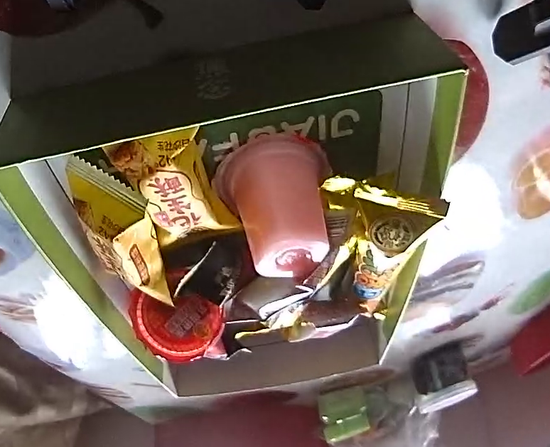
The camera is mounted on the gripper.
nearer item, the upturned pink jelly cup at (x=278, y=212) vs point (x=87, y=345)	the upturned pink jelly cup at (x=278, y=212)
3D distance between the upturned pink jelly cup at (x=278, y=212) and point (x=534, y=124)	0.146m
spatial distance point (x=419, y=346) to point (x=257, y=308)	0.294m
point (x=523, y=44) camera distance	0.130m
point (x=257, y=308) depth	0.198m
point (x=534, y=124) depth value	0.195m
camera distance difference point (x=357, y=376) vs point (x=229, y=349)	0.193m
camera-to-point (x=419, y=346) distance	0.427m
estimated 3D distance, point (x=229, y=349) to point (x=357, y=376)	0.246m
